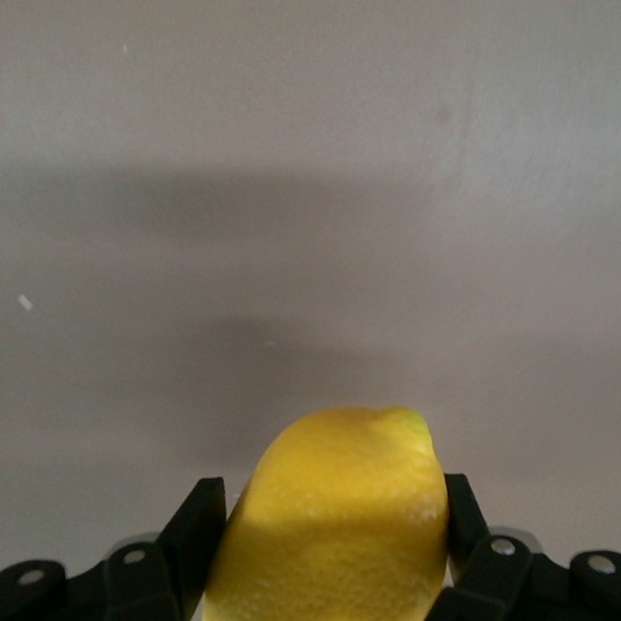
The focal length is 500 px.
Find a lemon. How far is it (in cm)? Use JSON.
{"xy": [334, 537], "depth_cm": 11.5}
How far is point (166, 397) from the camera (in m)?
0.278
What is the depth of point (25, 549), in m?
0.307
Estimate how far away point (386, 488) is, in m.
0.123
